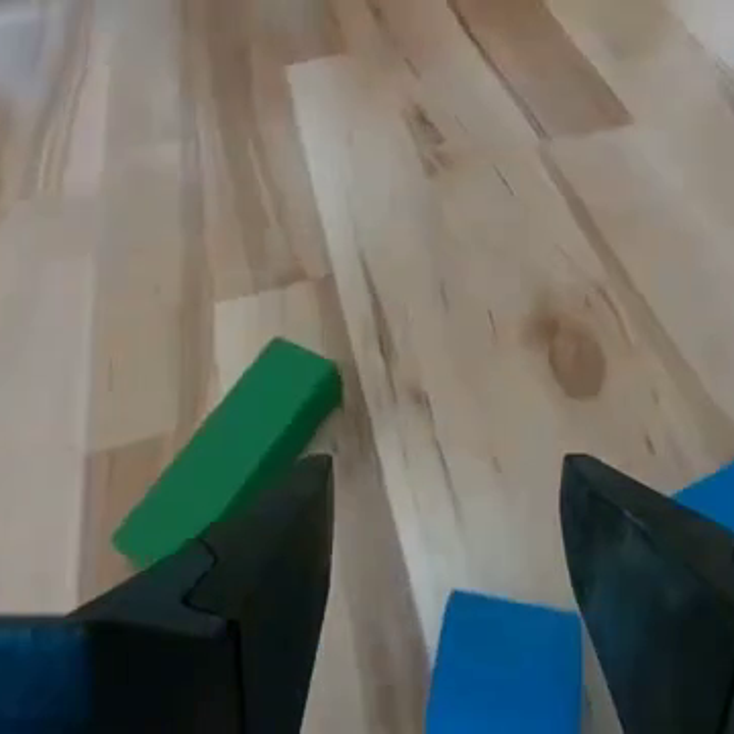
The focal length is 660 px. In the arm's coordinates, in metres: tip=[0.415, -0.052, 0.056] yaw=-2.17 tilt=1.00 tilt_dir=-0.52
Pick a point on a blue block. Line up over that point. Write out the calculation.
Blue block: at (510, 657)
Spot straight below the gripper: (469, 595)
Gap right in the picture ≈ 0.008 m
Gap up in the picture ≈ -0.015 m
Picture right, in the arm's axes = (cos(yaw), sin(yaw)) = (cos(-2.17), sin(-2.17)) = (-0.564, -0.826)
Picture up, in the arm's axes = (-sin(yaw), cos(yaw)) = (0.826, -0.564)
Move = gap right × picture right + gap up × picture up = 0.008 × (-0.564, -0.826) + (-0.015) × (0.826, -0.564) = (-0.017, 0.002) m
New position = tip + move = (0.415, -0.052) + (-0.017, 0.002) = (0.398, -0.050) m
Length of the move = √((-0.017)² + 0.002²) = 0.017 m
Already lined up (within 0.02 m)? 0.017 < 0.02, so yes
